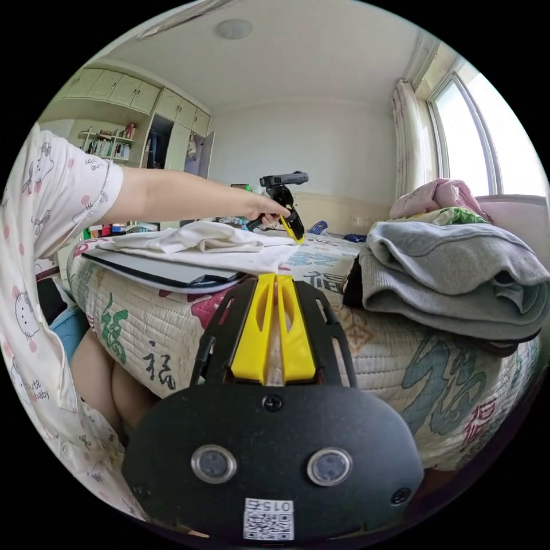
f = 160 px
Prompt: Could you estimate how far the point at x=152, y=375 is from the camera? In centimetres, please.
Response: 18.1

Prompt: Looking at this photo, what's the depth of the point at x=398, y=282? In centimetres, please.
Response: 15.1

Prompt: The point at x=234, y=164 is how far from the camera? In centimetres, please.
Response: 287.7

Prompt: What's the distance from my viewpoint to the point at x=373, y=312? In centimetres, please.
Response: 18.4

